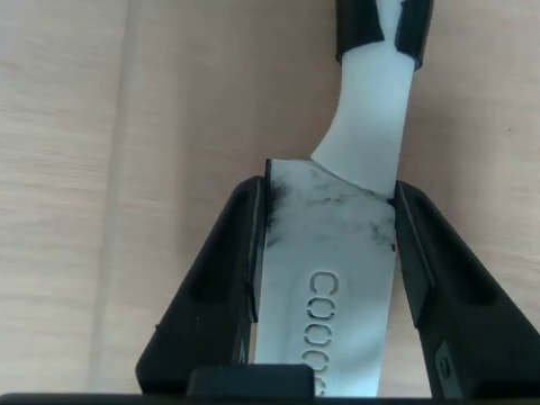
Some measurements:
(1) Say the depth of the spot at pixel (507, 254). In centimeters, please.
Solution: 13 centimeters.
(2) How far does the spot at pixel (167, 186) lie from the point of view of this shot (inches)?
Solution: 6 inches.
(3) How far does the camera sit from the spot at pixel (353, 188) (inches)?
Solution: 5 inches.
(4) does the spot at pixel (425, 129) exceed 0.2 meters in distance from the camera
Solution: No.
